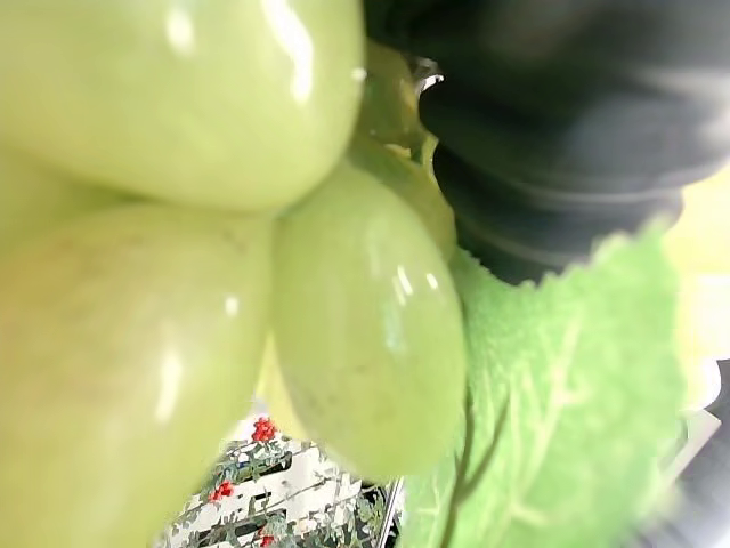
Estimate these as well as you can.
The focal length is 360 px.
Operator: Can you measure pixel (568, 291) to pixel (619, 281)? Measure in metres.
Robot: 0.009 m
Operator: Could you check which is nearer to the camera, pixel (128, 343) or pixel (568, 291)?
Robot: pixel (128, 343)
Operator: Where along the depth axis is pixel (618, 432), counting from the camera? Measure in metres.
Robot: 0.064 m
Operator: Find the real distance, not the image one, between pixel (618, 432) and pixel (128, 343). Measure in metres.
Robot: 0.080 m
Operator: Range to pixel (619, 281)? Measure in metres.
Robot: 0.066 m
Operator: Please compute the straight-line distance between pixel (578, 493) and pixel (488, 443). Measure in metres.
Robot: 0.017 m
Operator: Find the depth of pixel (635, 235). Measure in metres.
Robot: 0.064 m
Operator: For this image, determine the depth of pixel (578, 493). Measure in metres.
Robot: 0.064 m
